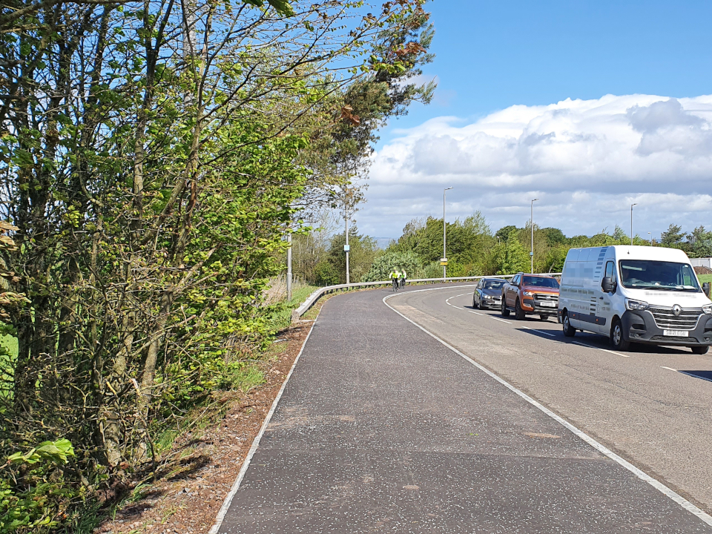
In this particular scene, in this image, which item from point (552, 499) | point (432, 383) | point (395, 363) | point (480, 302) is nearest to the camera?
point (552, 499)

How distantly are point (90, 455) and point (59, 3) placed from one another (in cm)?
479

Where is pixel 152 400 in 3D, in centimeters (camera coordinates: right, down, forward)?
(-228, 149, 803)

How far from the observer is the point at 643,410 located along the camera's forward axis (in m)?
9.30

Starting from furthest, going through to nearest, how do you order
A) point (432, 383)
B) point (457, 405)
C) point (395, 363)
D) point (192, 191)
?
point (395, 363) → point (432, 383) → point (457, 405) → point (192, 191)

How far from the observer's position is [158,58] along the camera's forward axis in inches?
284

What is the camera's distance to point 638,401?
32.6ft

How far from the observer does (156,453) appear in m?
7.16

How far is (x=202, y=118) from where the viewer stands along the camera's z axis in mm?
7404

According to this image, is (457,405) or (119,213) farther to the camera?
(457,405)

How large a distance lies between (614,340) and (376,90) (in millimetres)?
8392

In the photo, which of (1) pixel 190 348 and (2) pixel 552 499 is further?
(1) pixel 190 348

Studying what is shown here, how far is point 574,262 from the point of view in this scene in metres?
20.2

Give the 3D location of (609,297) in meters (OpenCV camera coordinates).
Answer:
(6.16, 0.73, 17.28)

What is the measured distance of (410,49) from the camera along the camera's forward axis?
23.7 feet

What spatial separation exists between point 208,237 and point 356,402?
3.21 m

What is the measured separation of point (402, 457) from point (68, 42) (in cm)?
506

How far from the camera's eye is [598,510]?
5.44 metres

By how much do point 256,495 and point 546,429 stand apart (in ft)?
12.2

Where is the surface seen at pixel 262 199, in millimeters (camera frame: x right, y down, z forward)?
(-1221, -884, 9310)

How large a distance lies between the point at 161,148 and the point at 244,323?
2.33 m

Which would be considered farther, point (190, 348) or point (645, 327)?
point (645, 327)

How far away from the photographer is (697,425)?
8.43 meters
